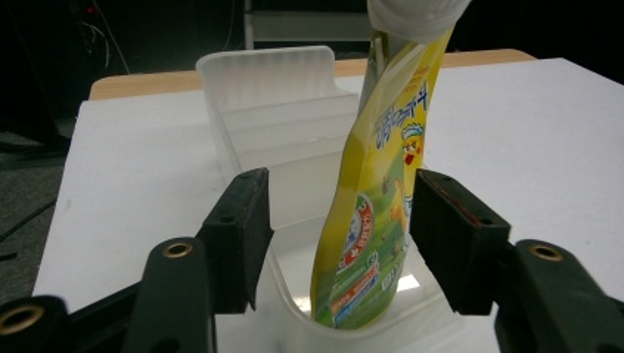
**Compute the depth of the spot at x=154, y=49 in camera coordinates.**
62.9 in.

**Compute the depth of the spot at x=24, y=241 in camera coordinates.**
37.4 in.

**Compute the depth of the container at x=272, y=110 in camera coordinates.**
10.4 in.

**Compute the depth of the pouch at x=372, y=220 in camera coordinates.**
6.1 in.

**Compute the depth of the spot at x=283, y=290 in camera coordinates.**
4.6 in.

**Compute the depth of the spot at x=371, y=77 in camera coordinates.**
3.0 in.

